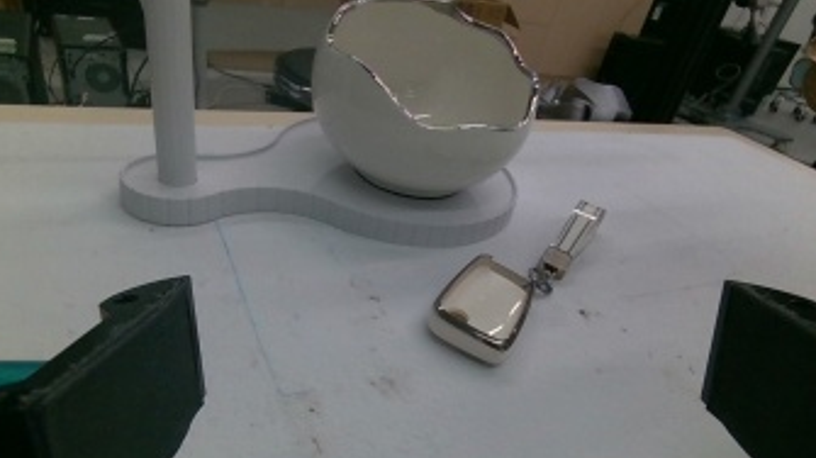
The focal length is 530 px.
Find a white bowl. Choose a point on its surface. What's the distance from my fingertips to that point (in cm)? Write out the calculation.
Where the fingertips would meet: pixel (445, 305), depth ~ 11.4 cm
White bowl: pixel (427, 86), depth ~ 36.7 cm
Forward = object depth - fingertip depth = 36.7 - 11.4 = 25.3 cm
Right of the fingertips ~ 0.9 cm
Down from the fingertips ~ -13.5 cm
Straight-line distance = sqrt(forward**2 + right**2 + down**2) = sqrt(25.3**2 + 0.9**2 + (-13.5)**2) = 28.7 cm
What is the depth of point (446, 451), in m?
0.20
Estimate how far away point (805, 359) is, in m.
0.07
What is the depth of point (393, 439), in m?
0.20
